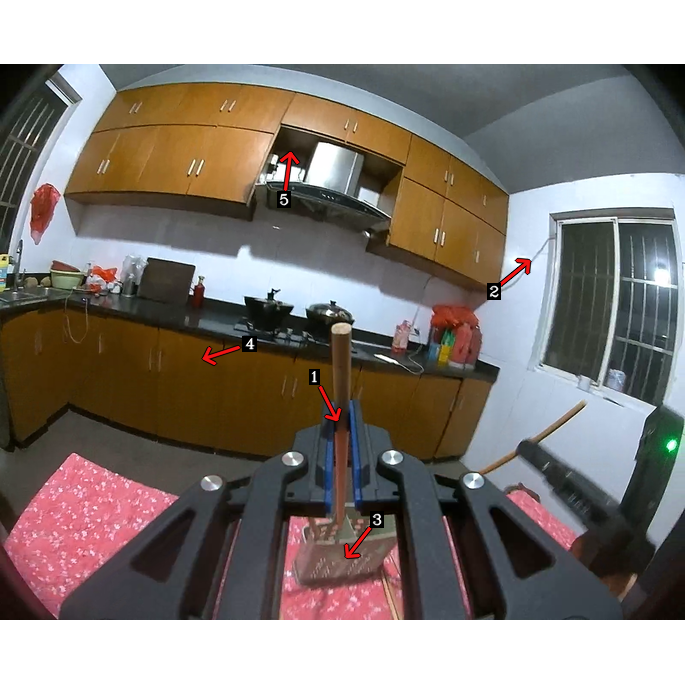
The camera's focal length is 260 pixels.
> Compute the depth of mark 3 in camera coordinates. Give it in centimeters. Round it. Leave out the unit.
26
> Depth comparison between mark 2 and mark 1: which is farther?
mark 2
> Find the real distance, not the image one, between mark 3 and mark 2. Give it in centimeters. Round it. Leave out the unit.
226
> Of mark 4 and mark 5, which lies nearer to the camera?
mark 4
